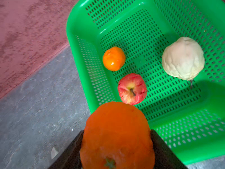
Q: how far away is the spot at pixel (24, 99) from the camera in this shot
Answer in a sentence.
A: The depth of the spot at pixel (24, 99) is 17.3 in.
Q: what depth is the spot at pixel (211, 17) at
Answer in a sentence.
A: Looking through the camera, the spot at pixel (211, 17) is about 5.5 in away.
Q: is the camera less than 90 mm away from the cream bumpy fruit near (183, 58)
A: No.
